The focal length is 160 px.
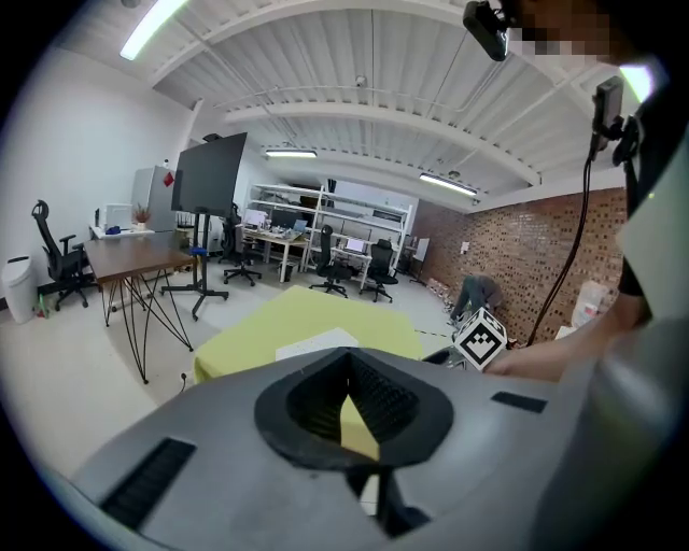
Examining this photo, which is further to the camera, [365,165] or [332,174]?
[332,174]

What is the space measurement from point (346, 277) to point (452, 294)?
287.6 cm

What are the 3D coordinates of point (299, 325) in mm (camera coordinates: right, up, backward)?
(-142, -174, -494)

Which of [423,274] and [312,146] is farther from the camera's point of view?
[423,274]

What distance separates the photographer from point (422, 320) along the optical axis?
253.5cm

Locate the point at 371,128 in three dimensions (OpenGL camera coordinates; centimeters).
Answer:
(45.2, 236.0, -215.9)

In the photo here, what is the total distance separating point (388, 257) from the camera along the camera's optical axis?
3156mm

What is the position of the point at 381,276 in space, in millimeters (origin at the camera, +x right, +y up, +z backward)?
(703, -92, -3033)

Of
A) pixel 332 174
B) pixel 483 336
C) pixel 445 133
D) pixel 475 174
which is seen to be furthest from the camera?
pixel 332 174

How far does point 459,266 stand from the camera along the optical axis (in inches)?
141.93

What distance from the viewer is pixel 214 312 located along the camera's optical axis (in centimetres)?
142.9

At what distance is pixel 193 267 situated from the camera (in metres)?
1.588

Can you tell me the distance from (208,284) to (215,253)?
1.555 m

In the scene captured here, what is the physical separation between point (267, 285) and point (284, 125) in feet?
9.853

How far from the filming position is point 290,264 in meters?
3.053

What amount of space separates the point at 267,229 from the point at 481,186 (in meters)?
4.816

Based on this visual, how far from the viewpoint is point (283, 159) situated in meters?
3.736

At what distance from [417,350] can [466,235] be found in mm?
4335

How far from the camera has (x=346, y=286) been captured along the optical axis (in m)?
3.328

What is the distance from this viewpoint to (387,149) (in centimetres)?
268.5

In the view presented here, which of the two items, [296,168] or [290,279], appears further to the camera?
[296,168]

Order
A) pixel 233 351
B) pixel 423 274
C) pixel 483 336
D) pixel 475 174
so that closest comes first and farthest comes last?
pixel 483 336 < pixel 233 351 < pixel 475 174 < pixel 423 274

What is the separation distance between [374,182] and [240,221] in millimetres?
3018
